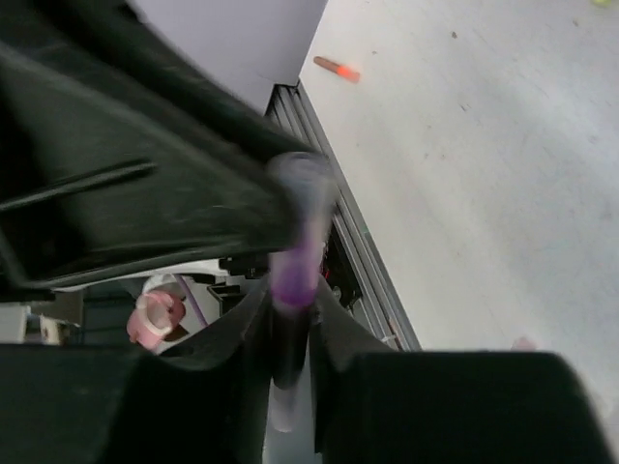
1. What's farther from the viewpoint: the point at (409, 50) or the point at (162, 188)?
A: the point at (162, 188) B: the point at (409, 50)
B
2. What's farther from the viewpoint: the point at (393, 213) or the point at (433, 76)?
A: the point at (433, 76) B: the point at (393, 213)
B
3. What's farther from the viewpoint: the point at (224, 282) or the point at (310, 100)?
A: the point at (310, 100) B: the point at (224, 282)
B
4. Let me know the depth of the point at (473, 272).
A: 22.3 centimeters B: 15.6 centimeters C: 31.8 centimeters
C
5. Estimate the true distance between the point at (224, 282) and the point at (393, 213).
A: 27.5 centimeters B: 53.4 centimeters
B
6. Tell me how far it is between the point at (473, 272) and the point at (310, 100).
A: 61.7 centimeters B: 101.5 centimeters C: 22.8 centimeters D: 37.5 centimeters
D
